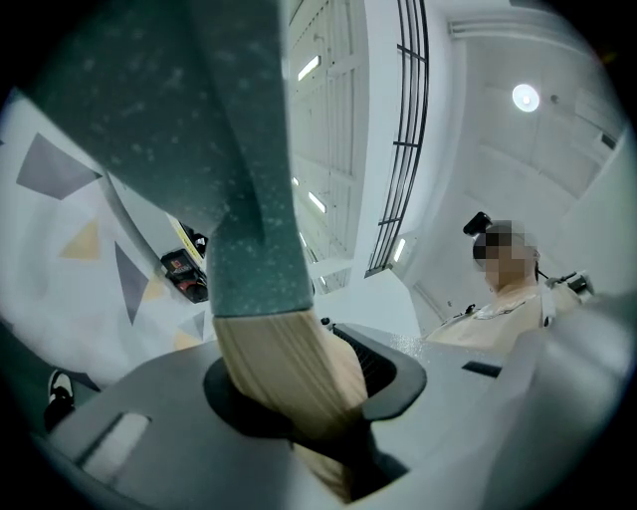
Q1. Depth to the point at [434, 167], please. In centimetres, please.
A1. 250.4 centimetres

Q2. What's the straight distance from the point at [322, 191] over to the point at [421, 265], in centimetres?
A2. 402.6 centimetres

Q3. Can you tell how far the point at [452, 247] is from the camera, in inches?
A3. 132.7 inches

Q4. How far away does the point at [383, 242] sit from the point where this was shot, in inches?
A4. 128.4 inches

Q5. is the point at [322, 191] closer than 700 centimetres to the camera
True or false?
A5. True

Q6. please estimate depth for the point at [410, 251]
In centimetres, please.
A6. 436.0 centimetres

